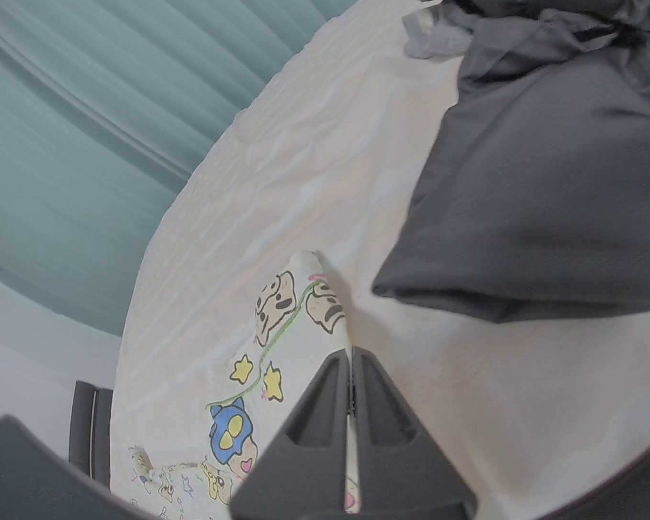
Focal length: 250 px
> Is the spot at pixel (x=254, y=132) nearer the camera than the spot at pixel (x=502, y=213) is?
No.
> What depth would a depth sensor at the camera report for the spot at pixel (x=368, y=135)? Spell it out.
Seven inches.
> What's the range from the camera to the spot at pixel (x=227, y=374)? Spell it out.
Seven inches.
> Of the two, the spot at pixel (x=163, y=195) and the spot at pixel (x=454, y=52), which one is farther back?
The spot at pixel (x=163, y=195).
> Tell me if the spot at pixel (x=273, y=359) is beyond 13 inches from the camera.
No.
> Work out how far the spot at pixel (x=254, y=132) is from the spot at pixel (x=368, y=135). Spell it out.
Fourteen inches.
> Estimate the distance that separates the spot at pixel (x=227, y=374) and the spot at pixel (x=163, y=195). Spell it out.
Fifty-two inches.
